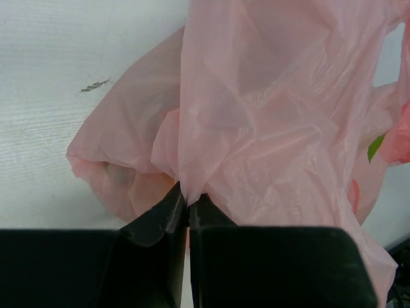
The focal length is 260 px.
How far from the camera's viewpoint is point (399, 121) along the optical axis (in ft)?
0.729

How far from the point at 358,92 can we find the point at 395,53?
1.241 ft

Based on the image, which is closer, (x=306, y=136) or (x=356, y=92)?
(x=306, y=136)

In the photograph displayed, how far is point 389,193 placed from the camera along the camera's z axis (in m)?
0.441

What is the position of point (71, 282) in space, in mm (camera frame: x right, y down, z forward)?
(-16, 15, 30)

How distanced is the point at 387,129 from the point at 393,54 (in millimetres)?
354

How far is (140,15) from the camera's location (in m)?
0.261

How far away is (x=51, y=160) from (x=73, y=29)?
120 millimetres

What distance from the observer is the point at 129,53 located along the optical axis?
25.2 centimetres

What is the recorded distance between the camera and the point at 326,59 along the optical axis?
0.660ft

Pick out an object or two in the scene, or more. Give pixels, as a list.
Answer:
- pink film [256, 112]

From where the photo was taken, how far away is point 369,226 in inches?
16.14

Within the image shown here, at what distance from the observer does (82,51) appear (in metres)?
0.232

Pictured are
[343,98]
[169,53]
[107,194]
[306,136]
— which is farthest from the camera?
[169,53]

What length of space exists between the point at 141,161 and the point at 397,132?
0.220m

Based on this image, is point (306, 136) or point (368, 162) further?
point (368, 162)

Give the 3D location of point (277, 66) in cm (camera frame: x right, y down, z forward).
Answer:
(5.3, -6.3, 18.9)

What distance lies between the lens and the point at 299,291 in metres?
0.030
